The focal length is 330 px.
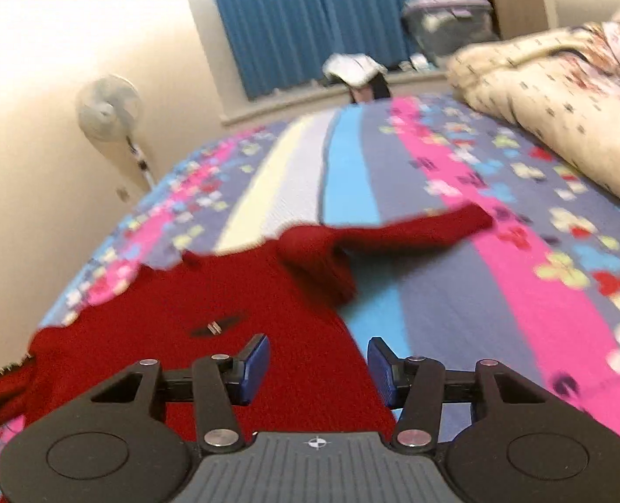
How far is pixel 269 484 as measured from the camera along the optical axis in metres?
0.044

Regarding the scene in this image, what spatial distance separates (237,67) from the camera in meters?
2.368

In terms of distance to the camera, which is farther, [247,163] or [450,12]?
[450,12]

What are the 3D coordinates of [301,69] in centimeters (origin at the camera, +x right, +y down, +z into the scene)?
(-7.4, -147.3, 234.9)

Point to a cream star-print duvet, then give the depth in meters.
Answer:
(562,100), 0.516 meters

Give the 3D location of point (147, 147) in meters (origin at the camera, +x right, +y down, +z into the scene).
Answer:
(-1.154, -0.745, 2.041)

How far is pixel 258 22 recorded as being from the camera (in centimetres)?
213.3

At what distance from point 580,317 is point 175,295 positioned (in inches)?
21.38

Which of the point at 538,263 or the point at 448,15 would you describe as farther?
the point at 448,15

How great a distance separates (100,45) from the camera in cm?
161.0

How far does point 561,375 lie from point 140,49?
8.141 feet

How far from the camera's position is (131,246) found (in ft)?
2.428

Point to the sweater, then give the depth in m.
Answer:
[217,314], 0.410 m

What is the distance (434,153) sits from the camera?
74.1cm

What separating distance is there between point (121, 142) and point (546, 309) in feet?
7.795

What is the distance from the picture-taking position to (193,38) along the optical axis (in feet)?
5.477

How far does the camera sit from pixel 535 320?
27.9 centimetres

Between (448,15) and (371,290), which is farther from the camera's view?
(448,15)

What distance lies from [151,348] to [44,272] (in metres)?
1.458
